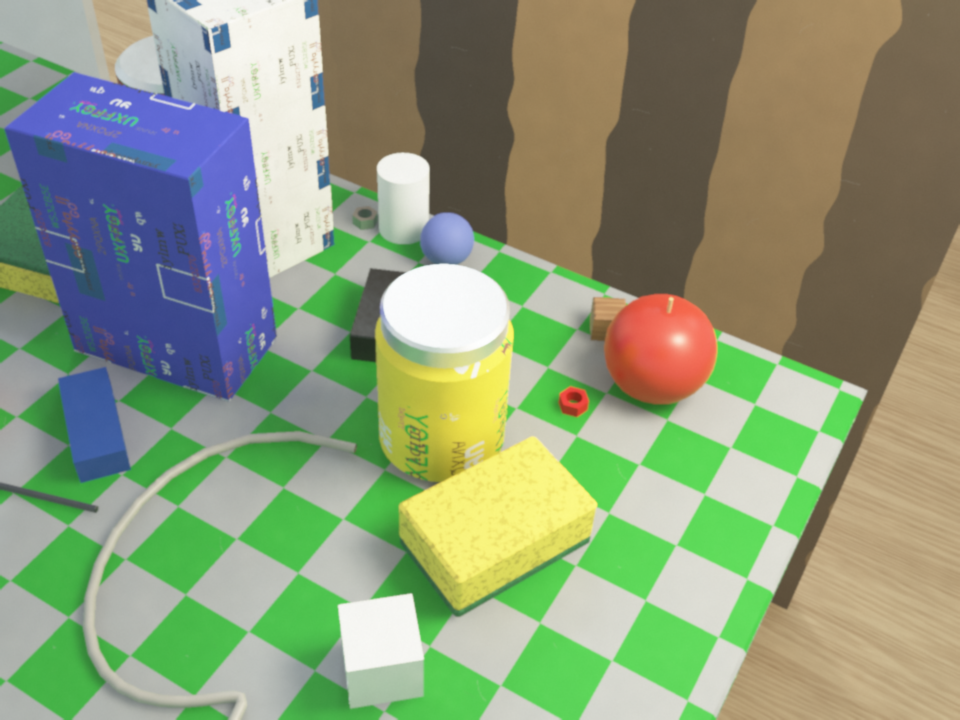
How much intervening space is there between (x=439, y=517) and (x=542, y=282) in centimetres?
23.9

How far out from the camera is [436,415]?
23.01 inches

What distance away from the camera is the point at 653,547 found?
1.991ft

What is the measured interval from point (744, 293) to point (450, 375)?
657 mm

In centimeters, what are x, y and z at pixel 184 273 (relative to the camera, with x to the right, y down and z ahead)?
(-16.2, -4.7, 60.1)

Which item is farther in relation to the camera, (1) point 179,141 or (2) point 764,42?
(2) point 764,42

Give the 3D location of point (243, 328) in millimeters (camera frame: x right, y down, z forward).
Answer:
(-142, -19, 658)

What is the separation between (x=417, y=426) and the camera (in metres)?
0.594

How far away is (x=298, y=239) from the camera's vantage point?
2.451 feet

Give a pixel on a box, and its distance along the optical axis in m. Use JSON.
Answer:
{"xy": [150, 230], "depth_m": 0.587}

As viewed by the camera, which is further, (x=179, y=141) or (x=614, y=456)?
(x=614, y=456)

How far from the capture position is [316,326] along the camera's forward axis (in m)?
0.718

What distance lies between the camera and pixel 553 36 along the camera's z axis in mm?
1075

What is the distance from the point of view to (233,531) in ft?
1.978

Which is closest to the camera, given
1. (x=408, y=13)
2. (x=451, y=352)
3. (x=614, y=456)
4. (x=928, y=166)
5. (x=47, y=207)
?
(x=451, y=352)

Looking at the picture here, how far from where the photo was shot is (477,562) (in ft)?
1.815

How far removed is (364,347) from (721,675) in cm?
28.9

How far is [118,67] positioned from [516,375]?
334 mm
